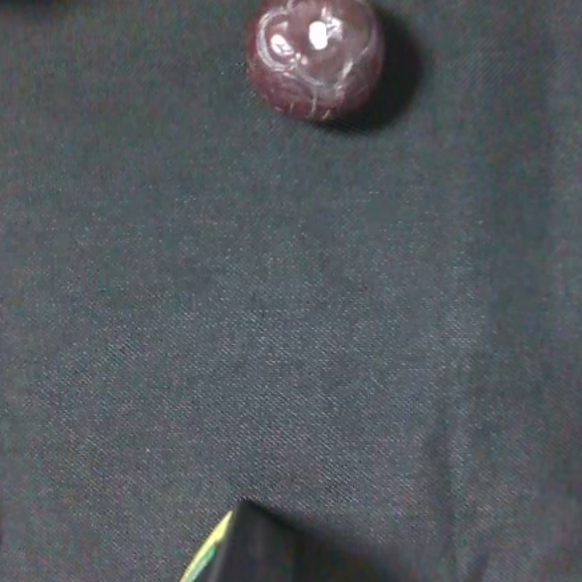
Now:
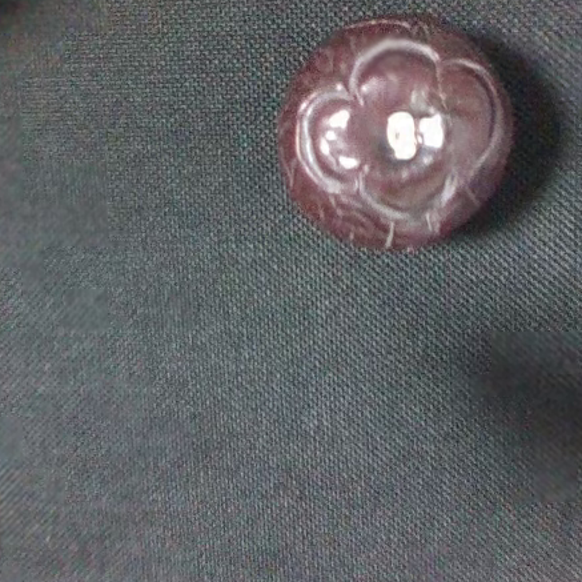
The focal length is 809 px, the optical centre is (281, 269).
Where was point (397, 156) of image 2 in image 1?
[316, 47]
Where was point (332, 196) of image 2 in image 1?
[279, 73]
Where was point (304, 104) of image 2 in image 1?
[261, 20]
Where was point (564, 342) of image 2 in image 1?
[431, 196]
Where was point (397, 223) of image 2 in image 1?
[318, 89]
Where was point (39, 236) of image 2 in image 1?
[84, 137]
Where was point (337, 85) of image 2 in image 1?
[280, 8]
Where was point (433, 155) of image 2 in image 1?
[336, 45]
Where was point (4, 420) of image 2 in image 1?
[55, 268]
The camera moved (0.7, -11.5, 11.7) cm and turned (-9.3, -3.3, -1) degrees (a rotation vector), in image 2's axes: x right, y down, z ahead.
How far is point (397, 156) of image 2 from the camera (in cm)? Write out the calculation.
In image 1: (316, 47)
Lens distortion: small
Without the rotation = (316, 47) rotated by (9.3, 3.3, 1) degrees = (372, -102)
Shift in y = -102 - 156 = -258 px
Pixels from centre = -102 - 269 = -371 px
Depth = (focal length · move down - pixels from centre · move ahead) / shift = (809 · (-11.5) - (-371) · 11.7) / (-258) = (-9303.5 - (-4340.7)) / (-258) = -4962.8 / (-258) = 19.2 cm
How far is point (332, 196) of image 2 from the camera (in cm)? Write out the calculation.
In image 1: (279, 73)
Lens distortion: small
Without the rotation = (279, 73) rotated by (9.3, 3.3, 1) degrees = (332, -73)
Shift in y = -73 - 196 = -269 px
Pixels from centre = -73 - 269 = -342 px
Depth = (focal length · move down - pixels from centre · move ahead) / shift = (809 · (-11.5) - (-342) · 11.7) / (-269) = (-9303.5 - (-4001.4)) / (-269) = -5302.1 / (-269) = 19.7 cm
